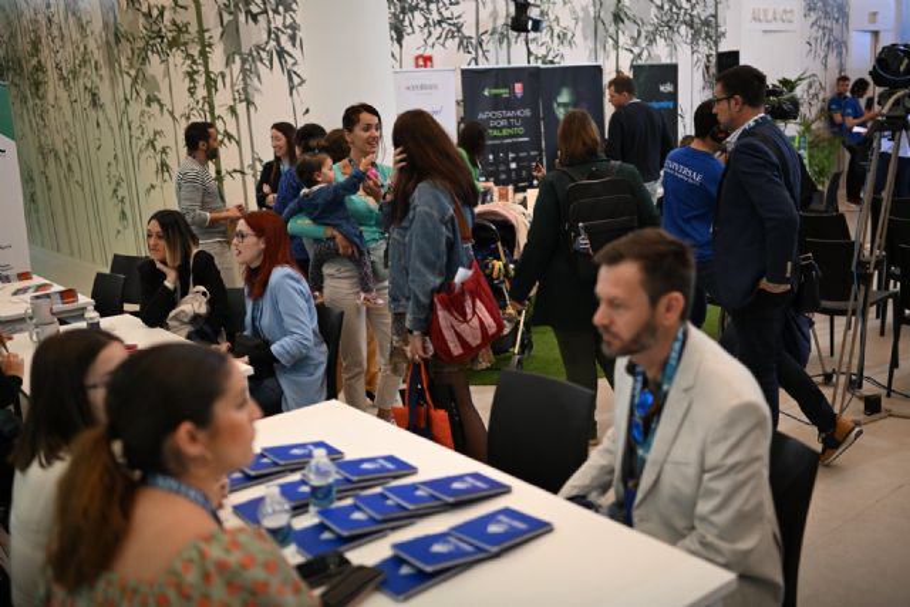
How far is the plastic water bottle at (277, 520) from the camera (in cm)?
212.3
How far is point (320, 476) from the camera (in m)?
2.279
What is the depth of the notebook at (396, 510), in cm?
221.1
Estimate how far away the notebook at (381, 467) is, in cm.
248.2
